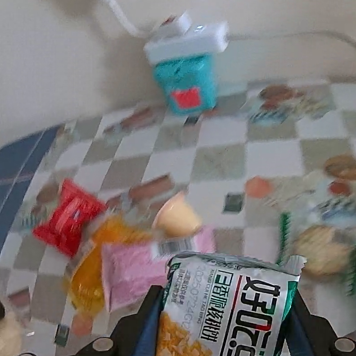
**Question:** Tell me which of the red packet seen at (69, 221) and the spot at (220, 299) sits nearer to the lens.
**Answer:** Of the two, the red packet seen at (69, 221) and the spot at (220, 299), the one nearest the camera is the spot at (220, 299).

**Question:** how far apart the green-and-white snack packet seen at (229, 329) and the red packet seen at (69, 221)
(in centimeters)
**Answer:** The estimated distance from the red packet seen at (69, 221) to the green-and-white snack packet seen at (229, 329) is 26.6 cm.

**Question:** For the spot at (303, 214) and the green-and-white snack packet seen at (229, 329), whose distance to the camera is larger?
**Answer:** In this photo, of the spot at (303, 214) and the green-and-white snack packet seen at (229, 329), the more distant one is the spot at (303, 214).

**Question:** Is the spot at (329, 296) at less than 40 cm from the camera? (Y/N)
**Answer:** Y

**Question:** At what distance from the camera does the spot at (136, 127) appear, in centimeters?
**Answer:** Measured from the camera, the spot at (136, 127) is 44.8 cm away.

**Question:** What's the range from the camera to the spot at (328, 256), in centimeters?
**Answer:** Looking through the camera, the spot at (328, 256) is about 19.5 cm away.

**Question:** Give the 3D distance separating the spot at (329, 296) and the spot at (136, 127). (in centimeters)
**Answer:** Measured in 3D, the distance from the spot at (329, 296) to the spot at (136, 127) is 37.0 cm.

